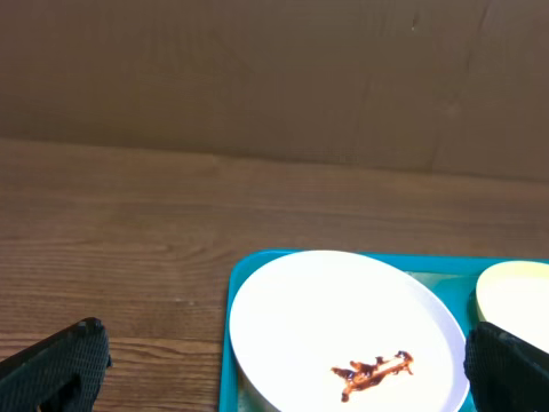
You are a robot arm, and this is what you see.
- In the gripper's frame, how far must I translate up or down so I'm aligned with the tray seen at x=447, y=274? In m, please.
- 0.165 metres down
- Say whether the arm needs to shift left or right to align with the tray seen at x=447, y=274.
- Right
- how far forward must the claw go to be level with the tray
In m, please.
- About 0.252 metres
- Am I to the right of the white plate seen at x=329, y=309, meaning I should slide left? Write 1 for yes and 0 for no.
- 0
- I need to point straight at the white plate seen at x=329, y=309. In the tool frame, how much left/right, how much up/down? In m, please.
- 0.038 metres to the right / 0.154 metres down
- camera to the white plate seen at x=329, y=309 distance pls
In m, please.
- About 0.329 metres
